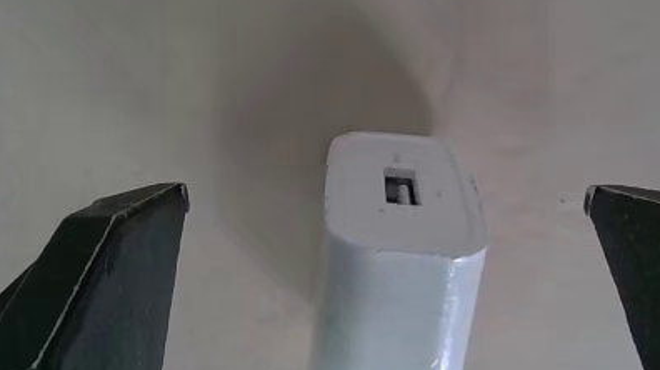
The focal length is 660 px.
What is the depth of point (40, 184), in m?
0.13
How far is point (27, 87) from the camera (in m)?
0.12
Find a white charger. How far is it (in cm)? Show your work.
Position in the image: (395, 305)
Opposite edges: (319, 308), (472, 321)
Size in the image = √((472 − 319)² + (321 − 308)²) = 154 px
True size ≈ 2.2 cm
Depth = focal length × true size / size in the image = 660 × 2.2 / 154 = 9.4 cm
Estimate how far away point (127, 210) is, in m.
0.08
